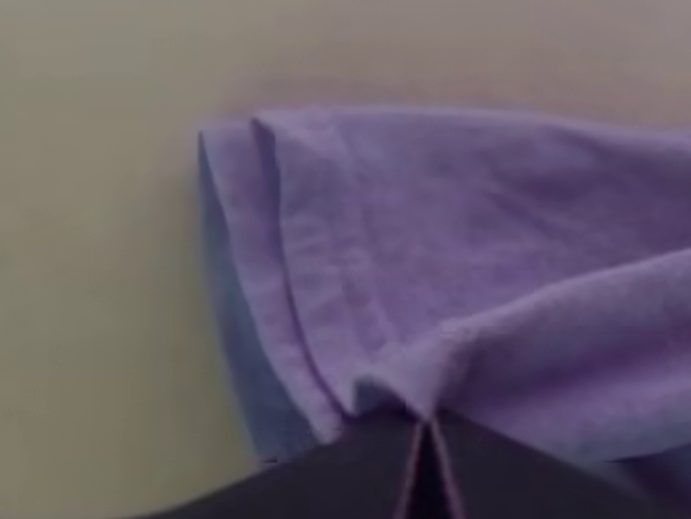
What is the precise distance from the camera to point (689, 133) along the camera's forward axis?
246 millimetres

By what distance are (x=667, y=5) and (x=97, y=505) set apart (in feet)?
1.003

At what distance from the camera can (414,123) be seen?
203mm

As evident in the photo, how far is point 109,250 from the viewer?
20.0cm

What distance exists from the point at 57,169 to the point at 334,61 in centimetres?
10.2

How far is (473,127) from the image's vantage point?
0.666ft

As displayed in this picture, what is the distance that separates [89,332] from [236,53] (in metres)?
0.109

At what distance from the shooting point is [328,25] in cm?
24.6

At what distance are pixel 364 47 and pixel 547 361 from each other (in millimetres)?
153

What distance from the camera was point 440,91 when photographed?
24.0 centimetres

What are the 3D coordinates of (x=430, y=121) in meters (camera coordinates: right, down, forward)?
(0.025, -0.041, 0.204)

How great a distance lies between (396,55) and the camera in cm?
24.4

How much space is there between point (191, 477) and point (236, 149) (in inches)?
3.79

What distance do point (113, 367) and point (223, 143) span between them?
7.4 cm

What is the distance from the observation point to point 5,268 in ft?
0.632

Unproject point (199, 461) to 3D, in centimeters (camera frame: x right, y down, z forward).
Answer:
(-4.0, 5.4, 17.9)

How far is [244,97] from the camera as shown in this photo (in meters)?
0.228

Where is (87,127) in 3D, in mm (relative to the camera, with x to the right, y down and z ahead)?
(-86, -43, 215)
